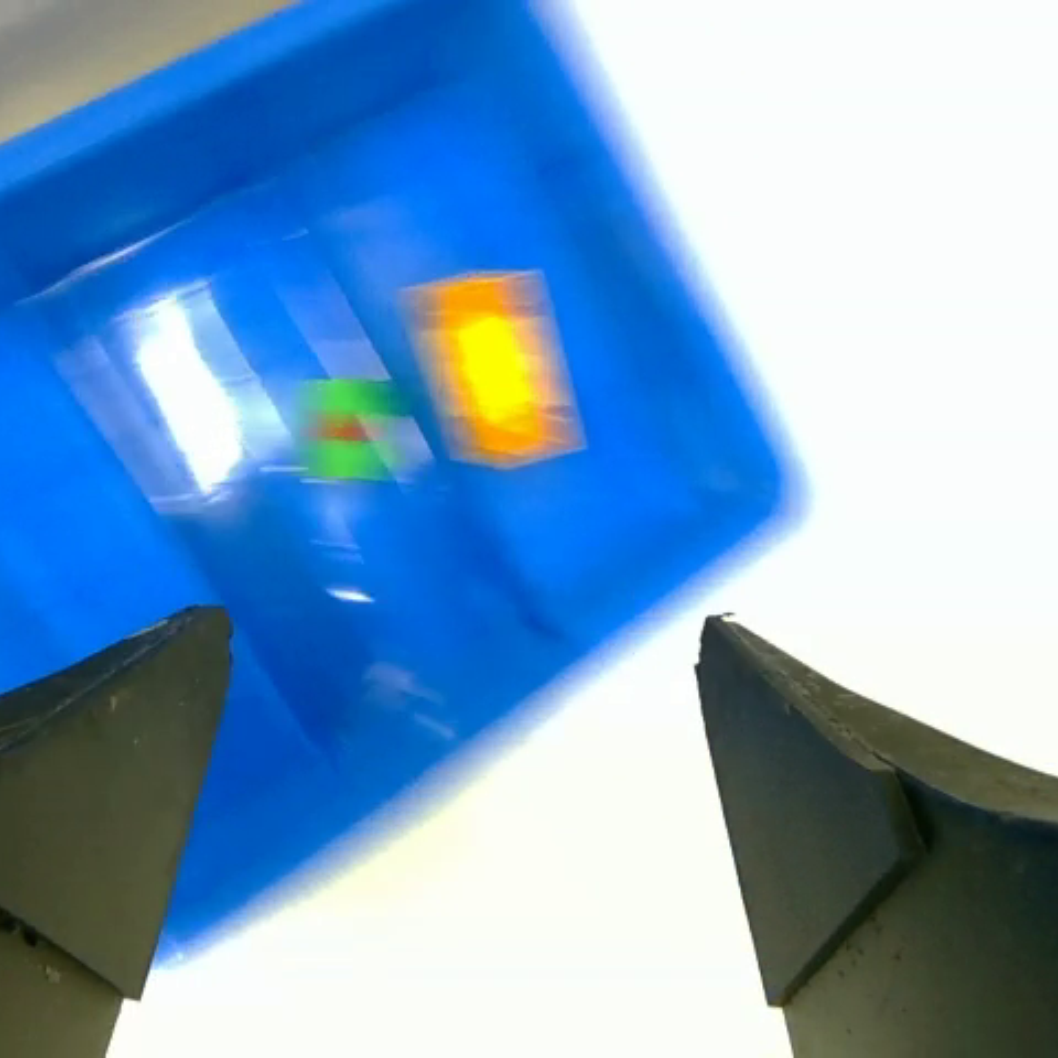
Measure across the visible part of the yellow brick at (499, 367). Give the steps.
Physical size ≈ 5.4 cm
Opposite edges: (426, 387), (560, 351)
Apparent size = √((560 − 426)² + (387 − 351)²) = 139 px
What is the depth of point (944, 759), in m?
0.084
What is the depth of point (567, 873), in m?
0.347
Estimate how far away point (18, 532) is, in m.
0.287
